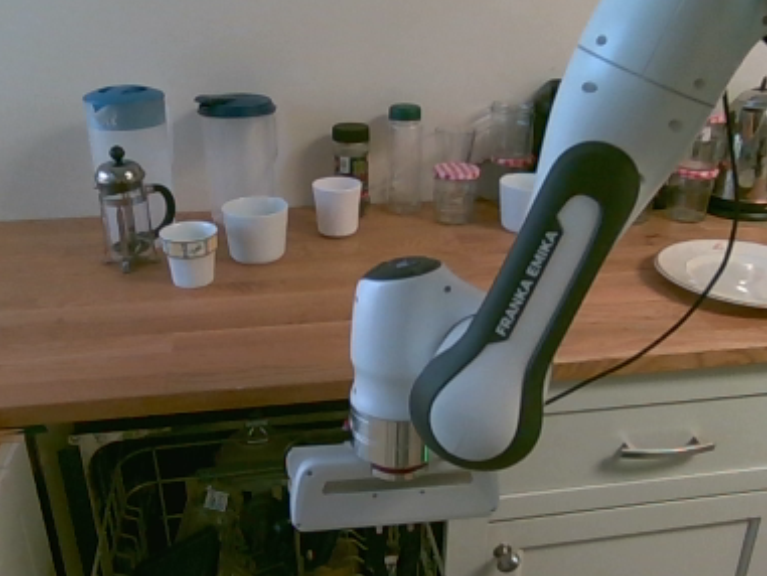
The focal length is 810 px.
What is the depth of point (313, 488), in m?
0.74
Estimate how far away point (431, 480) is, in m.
0.75
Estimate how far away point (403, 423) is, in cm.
69.9
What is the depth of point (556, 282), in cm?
55.7
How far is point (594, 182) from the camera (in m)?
0.54
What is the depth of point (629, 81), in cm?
54.9
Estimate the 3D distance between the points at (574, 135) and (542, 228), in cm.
6.9
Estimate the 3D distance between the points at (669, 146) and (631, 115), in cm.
3.5
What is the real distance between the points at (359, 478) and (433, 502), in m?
0.08
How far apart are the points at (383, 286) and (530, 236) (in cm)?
15.4
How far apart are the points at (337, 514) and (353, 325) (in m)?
0.18
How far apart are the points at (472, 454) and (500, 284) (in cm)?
12.6
